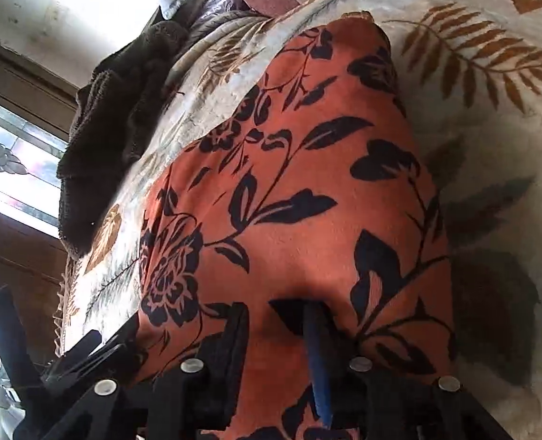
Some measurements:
Camera distance of pixel (104,293) (centimetres)? Leave out the unit. 37.2
How far from the camera would you say pixel (179,407) is (centimetres)? Leave out the unit. 5.9
Find the distance between pixel (384,12) and the camera. Measure in centimetres. Leave out the unit. 23.8
What depth would a depth sensor at the camera report for pixel (93,252) (centimetres)? Leave out the unit. 48.3
